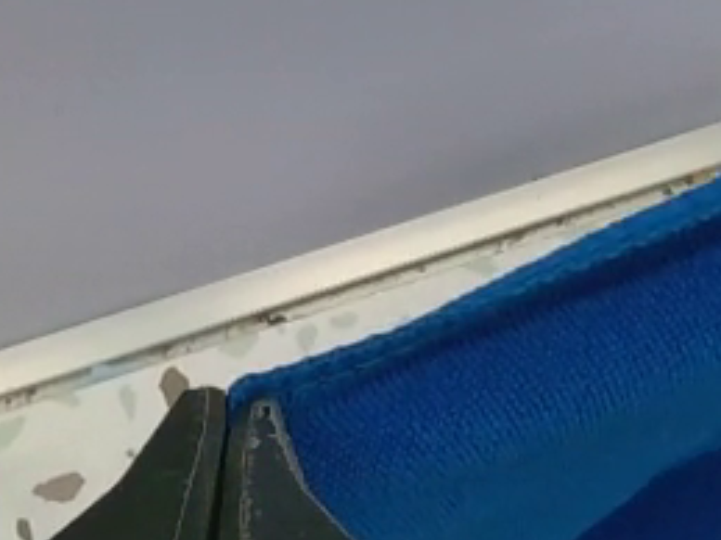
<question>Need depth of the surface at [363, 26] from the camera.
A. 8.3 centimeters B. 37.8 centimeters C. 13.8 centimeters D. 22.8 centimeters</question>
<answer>B</answer>
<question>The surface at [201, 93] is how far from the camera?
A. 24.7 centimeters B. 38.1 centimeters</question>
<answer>B</answer>
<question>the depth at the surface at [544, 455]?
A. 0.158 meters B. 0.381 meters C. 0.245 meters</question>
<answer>A</answer>
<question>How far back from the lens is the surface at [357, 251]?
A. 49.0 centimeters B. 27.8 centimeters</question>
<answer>A</answer>
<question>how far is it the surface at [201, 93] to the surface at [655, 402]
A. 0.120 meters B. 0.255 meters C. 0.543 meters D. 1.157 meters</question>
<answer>B</answer>
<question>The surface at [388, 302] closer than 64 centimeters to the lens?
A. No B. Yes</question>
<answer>B</answer>
